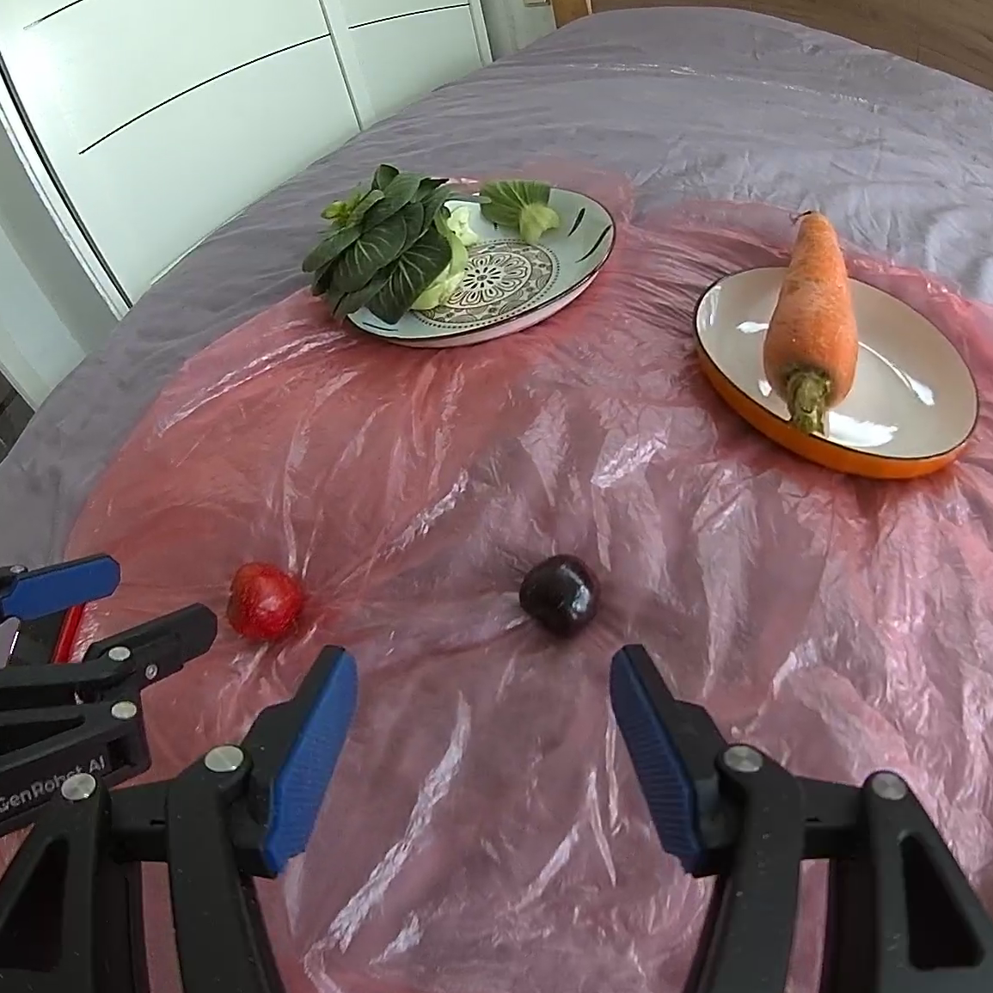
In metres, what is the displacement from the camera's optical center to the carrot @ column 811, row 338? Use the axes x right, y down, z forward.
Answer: 0.146, -0.080, 0.193
